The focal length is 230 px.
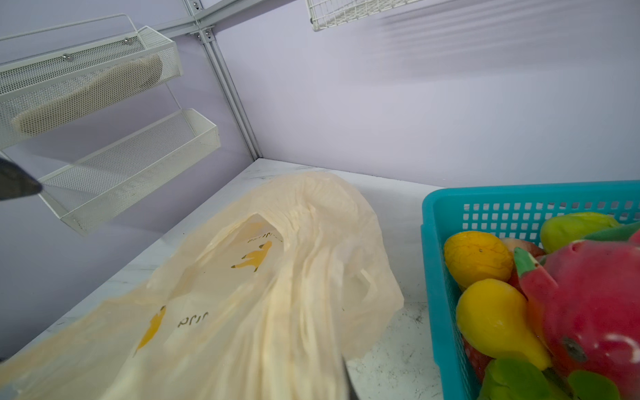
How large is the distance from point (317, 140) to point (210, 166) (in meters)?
0.347

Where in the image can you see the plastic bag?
[272, 278]

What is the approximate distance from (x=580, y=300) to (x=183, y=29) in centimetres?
80.8

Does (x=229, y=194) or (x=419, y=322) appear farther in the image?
(x=229, y=194)

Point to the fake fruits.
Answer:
[592,295]

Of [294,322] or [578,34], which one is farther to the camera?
[578,34]

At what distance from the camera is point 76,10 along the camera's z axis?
43.1 centimetres

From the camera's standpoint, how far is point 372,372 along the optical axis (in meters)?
0.279

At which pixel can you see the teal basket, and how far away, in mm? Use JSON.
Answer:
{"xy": [435, 278], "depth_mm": 234}

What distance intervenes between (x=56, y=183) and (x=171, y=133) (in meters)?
0.236

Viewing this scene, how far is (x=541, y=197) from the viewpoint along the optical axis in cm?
28.0

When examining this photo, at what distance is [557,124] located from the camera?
0.338 m

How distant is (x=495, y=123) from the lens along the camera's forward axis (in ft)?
1.243

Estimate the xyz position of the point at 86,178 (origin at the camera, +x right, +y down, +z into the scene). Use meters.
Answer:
(-0.495, -0.042, 0.470)

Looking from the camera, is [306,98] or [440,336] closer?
[440,336]

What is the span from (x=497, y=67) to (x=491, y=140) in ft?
0.357

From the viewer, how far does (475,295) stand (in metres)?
0.217

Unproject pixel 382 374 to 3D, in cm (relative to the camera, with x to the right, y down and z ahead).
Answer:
(7.1, 18.8, 27.6)

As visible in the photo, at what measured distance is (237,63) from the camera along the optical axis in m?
0.629

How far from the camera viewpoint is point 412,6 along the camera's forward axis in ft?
1.141
